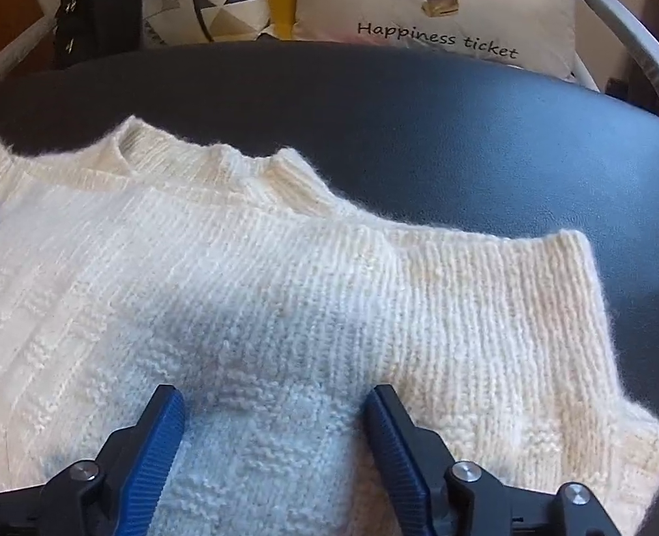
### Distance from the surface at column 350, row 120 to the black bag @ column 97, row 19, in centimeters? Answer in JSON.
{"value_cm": 62.4}

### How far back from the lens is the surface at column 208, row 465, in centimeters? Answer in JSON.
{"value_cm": 9.9}

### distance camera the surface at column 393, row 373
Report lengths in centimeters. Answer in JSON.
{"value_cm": 11.4}

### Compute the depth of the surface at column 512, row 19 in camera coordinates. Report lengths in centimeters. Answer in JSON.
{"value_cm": 51.1}

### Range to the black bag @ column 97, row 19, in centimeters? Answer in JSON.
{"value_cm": 53.1}

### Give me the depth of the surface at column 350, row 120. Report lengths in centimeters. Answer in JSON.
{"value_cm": 23.4}

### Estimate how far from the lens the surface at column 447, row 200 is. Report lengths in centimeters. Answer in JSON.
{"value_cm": 19.1}

